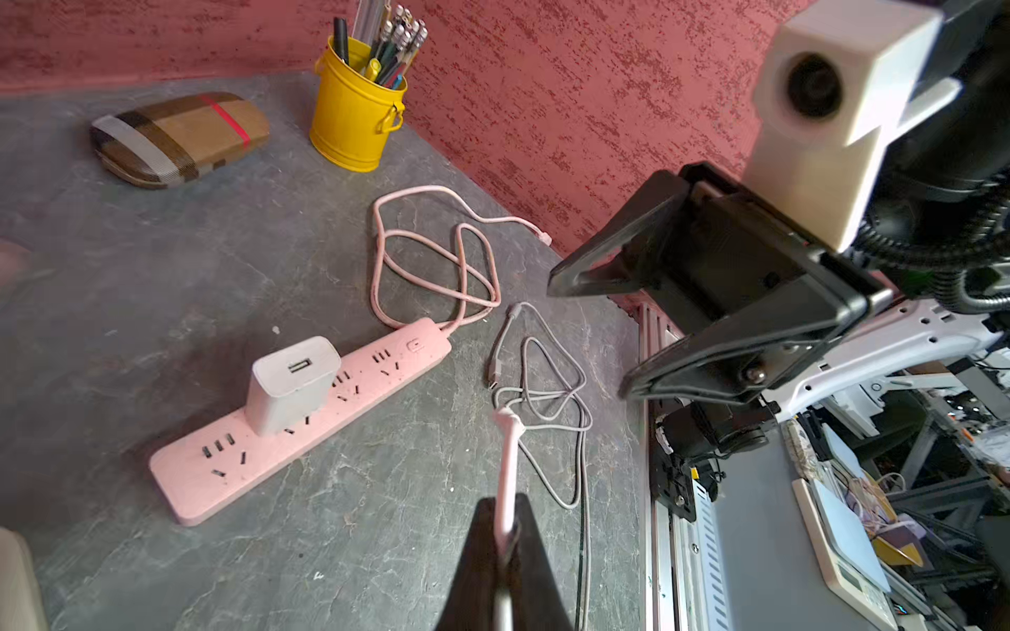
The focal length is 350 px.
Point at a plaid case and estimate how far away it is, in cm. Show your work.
Pixel: (163, 143)
Edge pixels: (172, 100), (191, 179)
Apparent size = √((191 − 172)² + (179 − 100)²) = 81 px
Real size ≈ 7.3 cm
Distance from the camera = focal length × real size / apparent size = 350 × 7.3 / 81 = 31.5 cm
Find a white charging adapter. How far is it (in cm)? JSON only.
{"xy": [292, 375], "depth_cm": 21.1}
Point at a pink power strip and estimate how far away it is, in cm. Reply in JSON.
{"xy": [219, 461], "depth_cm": 21.6}
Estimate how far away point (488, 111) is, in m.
0.67
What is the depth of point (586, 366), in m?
0.53
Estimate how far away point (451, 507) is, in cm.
30.6
